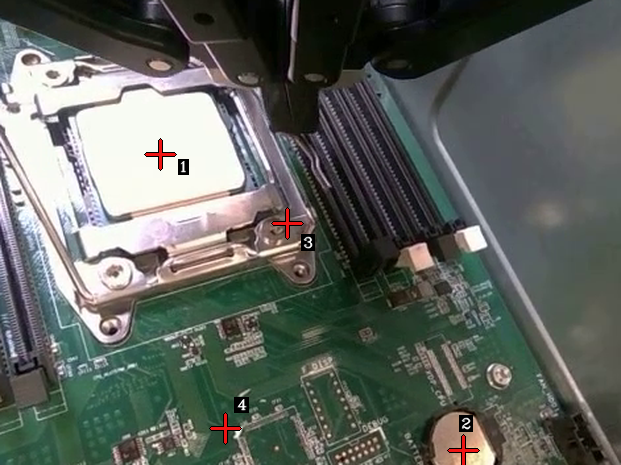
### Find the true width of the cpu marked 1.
1.7in

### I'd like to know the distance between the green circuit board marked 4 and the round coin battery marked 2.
2.6in

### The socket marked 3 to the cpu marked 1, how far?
1.7in

